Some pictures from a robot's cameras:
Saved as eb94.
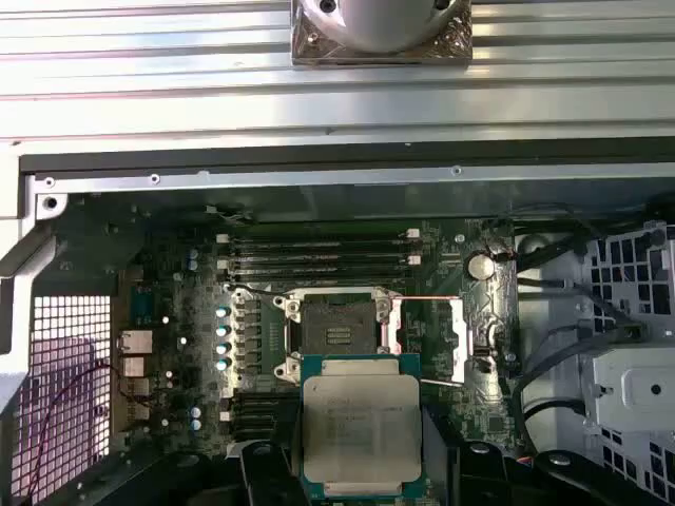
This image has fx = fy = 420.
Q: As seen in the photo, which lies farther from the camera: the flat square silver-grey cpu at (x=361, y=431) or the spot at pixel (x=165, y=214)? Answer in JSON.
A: {"result": "spot at pixel (x=165, y=214)"}
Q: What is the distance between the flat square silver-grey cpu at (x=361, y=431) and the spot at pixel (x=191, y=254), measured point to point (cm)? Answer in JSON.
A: {"result_cm": 23.2}
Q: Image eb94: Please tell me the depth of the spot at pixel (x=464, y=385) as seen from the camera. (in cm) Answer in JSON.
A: {"result_cm": 32.6}
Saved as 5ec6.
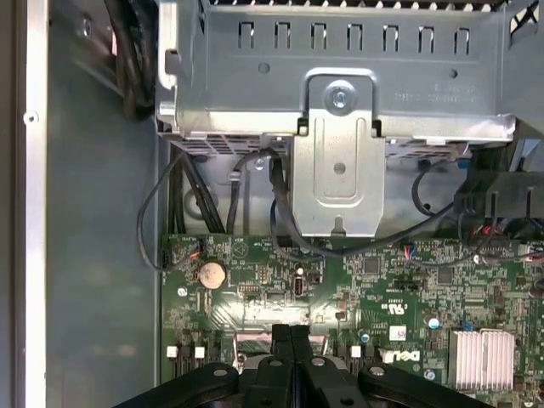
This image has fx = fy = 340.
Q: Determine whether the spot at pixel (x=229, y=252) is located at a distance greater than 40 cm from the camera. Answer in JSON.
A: {"result": false}
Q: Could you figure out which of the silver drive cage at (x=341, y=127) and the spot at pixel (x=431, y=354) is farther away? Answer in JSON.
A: {"result": "spot at pixel (x=431, y=354)"}
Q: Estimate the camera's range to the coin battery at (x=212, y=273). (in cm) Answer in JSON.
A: {"result_cm": 25.4}
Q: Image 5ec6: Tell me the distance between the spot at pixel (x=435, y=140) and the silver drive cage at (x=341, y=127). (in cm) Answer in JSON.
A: {"result_cm": 5.4}
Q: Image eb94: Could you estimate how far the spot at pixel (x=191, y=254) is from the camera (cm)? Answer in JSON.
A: {"result_cm": 33.5}
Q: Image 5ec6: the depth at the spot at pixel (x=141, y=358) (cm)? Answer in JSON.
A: {"result_cm": 22.9}
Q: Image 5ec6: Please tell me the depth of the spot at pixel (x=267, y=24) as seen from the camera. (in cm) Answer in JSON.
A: {"result_cm": 17.4}
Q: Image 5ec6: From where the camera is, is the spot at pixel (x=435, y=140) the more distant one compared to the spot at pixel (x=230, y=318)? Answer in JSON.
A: {"result": false}
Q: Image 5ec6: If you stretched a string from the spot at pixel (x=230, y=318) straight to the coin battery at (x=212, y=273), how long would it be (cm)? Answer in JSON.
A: {"result_cm": 3.9}
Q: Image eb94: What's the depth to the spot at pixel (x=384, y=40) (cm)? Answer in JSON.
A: {"result_cm": 35.0}
